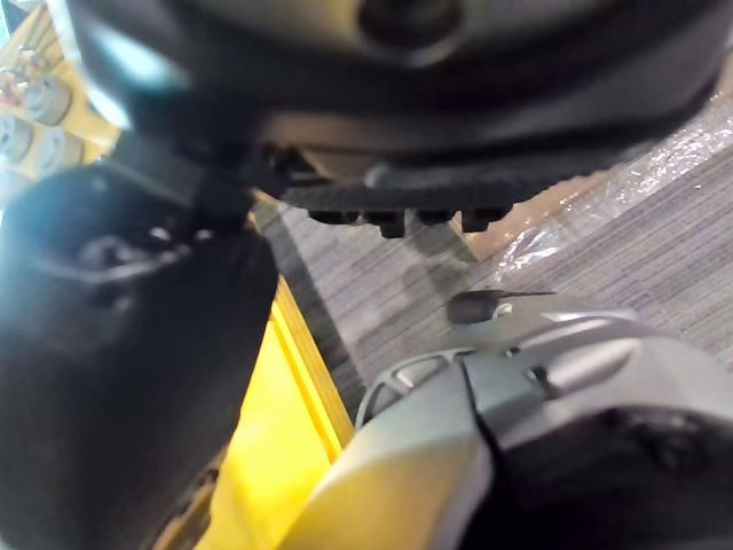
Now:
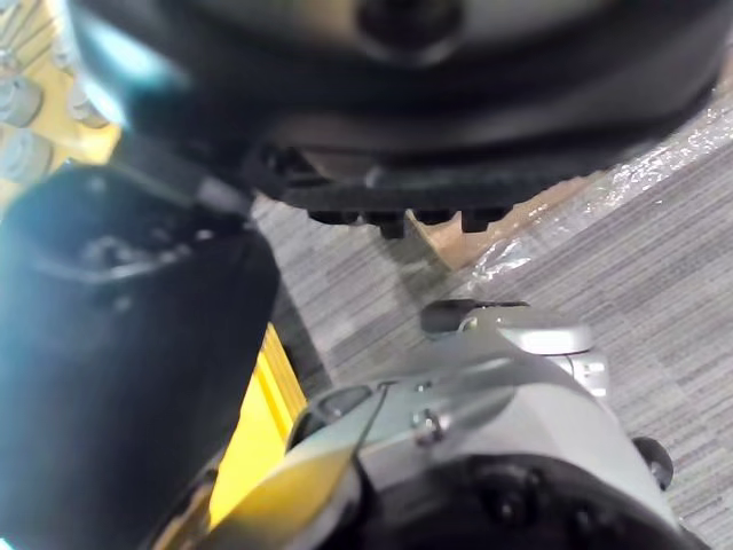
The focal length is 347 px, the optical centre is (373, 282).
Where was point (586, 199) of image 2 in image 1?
[620, 185]
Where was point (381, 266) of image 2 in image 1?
[406, 257]
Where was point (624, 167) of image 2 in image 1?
[661, 151]
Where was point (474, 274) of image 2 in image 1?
[502, 264]
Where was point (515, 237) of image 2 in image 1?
[545, 226]
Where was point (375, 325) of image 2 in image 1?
[400, 317]
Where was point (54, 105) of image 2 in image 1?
[84, 104]
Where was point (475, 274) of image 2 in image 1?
[503, 264]
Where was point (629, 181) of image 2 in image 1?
[665, 165]
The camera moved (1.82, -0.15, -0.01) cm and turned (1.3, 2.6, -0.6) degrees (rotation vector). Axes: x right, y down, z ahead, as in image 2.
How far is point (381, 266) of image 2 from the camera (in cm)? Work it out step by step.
Same point in image 1: (406, 257)
Lens distortion: small
Without the rotation = (406, 257) rotated by (-1.3, -2.6, 0.6) degrees = (390, 265)
Disparity in x = 390 − 381 = 9 px, too small to triangulate
Estimated depth ≈ 66.7 cm
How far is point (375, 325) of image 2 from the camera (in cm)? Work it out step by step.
Same point in image 1: (400, 317)
Lens distortion: small
Without the rotation = (400, 317) rotated by (-1.3, -2.6, 0.6) degrees = (384, 325)
Disparity in x = 384 − 375 = 9 px, too small to triangulate
Estimated depth ≈ 66.3 cm
